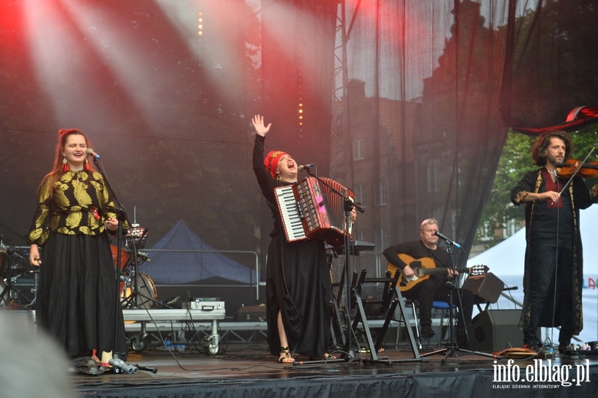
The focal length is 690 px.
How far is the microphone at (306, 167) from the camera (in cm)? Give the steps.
Opposite edges: (297, 168), (314, 165)
Actual size across the line of sight ≈ 12.3 cm
Size in the image = √((314 - 297)² + (168 - 165)²) = 17 px
Distance from the camera = focal length · actual size / size in the image = 690 · 12.3 / 17 = 499.2 cm
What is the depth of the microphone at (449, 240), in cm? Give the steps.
Opposite edges: (434, 231), (461, 248)
Actual size across the line of sight ≈ 25.2 cm
Size in the image = √((461 - 434)² + (248 - 231)²) = 32 px
Distance from the camera = focal length · actual size / size in the image = 690 · 25.2 / 32 = 543.4 cm
